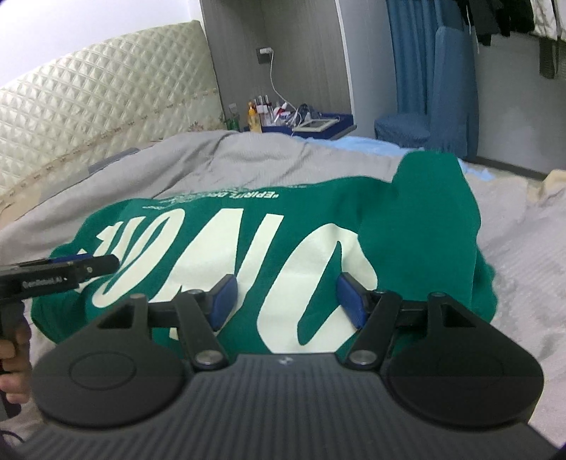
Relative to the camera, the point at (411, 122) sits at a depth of 131.7 centimetres.
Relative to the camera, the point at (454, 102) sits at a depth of 99.7 centimetres.
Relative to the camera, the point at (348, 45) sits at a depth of 101.5 centimetres.
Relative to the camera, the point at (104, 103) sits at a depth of 69.4 centimetres.
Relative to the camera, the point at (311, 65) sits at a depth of 115.7 centimetres.
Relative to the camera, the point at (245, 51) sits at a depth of 113.9 centimetres.
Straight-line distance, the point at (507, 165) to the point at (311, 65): 161.3 centimetres.
